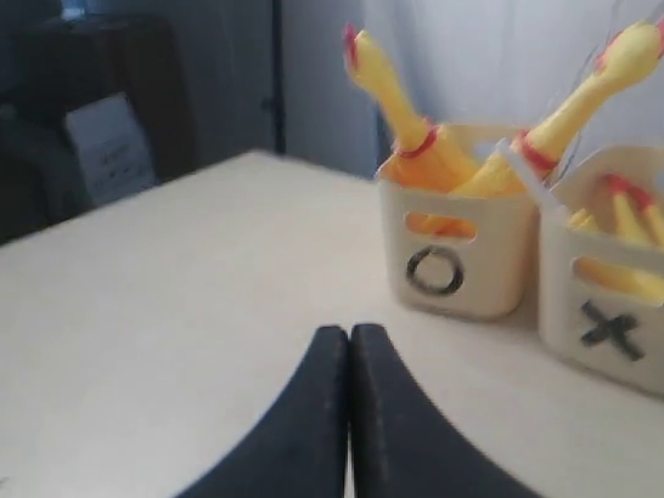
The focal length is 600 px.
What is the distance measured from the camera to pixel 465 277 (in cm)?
63.3

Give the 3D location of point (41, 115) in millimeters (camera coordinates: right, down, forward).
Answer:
(-884, -408, 1849)

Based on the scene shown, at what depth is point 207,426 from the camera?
1.831ft

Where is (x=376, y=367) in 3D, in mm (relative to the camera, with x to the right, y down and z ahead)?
(7, 19, 98)

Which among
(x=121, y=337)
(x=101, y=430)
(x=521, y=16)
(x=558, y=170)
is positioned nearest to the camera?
(x=101, y=430)

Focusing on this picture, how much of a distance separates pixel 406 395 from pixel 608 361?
1.705 ft

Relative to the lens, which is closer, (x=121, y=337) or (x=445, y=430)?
(x=445, y=430)

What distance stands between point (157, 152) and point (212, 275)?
53.76 inches

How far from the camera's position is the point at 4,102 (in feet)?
6.905

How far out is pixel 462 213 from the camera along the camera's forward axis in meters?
0.598

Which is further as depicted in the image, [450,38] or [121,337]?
[450,38]

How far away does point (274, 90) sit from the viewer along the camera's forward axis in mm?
1285

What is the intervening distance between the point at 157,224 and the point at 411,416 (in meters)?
0.929

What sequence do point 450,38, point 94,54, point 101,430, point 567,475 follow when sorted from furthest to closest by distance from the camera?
1. point 94,54
2. point 450,38
3. point 101,430
4. point 567,475

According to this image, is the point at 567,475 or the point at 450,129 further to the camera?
the point at 450,129

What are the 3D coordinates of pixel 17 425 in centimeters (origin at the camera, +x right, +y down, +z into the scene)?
(-29.3, 16.4, 58.6)

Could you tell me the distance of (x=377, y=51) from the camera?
569 millimetres

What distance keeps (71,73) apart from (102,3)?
0.542 meters

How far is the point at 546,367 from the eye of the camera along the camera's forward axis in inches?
22.80

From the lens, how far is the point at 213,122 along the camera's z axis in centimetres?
208.5

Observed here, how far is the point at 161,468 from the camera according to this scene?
20.53 inches

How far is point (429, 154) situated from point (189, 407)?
35.1 centimetres

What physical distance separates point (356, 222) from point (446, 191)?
10.26 inches
